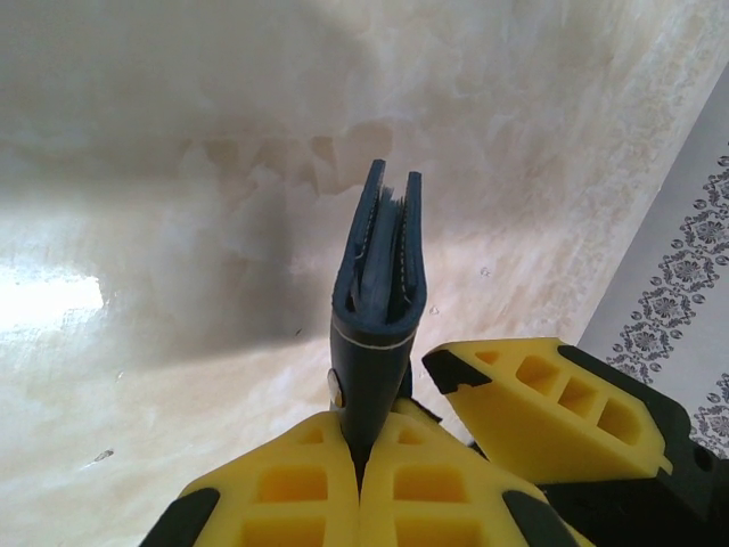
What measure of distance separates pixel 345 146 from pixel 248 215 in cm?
4.2

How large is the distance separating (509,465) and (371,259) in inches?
3.90

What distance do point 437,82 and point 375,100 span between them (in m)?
0.035

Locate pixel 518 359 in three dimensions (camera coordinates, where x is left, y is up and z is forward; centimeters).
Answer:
(-4.7, -2.4, 12.9)

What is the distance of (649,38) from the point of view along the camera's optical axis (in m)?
0.311

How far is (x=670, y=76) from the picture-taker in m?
0.389

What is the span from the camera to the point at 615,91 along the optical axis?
0.311 metres

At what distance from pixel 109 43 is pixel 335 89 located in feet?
0.216

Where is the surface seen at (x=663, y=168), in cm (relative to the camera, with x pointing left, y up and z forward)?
(-37.0, 13.2, 53.6)

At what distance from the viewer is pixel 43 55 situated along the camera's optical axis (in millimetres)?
87

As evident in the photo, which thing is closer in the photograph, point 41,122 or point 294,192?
point 41,122

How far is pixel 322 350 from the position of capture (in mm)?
201

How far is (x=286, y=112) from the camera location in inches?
5.18

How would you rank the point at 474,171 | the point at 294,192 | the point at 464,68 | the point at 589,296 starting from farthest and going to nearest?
1. the point at 589,296
2. the point at 474,171
3. the point at 464,68
4. the point at 294,192

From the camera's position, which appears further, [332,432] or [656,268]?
[656,268]

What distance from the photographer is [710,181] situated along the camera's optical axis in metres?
0.595

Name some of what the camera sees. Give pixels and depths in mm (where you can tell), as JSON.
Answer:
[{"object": "card holder", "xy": [382, 262]}, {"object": "table", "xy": [138, 171], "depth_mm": 109}]

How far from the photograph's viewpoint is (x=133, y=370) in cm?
13.5
